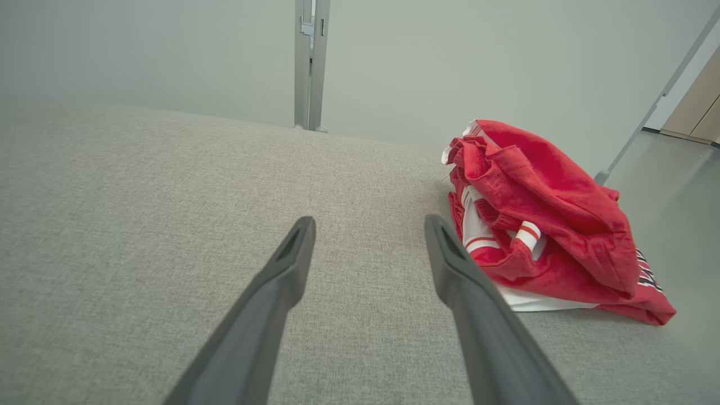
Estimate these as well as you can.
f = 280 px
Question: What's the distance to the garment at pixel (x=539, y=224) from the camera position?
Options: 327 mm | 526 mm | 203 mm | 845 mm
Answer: 203 mm

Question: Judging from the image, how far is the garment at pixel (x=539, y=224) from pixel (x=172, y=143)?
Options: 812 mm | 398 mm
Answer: 398 mm

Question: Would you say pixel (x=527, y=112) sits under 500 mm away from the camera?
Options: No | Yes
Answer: No

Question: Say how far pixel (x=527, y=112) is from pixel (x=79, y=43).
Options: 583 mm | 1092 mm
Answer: 1092 mm

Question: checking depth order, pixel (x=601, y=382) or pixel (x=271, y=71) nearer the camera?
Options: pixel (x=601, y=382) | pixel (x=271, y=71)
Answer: pixel (x=601, y=382)

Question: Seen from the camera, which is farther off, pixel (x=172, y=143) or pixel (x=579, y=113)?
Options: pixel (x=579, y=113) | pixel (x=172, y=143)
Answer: pixel (x=579, y=113)

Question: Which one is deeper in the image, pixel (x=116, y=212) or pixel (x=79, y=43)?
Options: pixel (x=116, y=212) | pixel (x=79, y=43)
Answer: pixel (x=79, y=43)

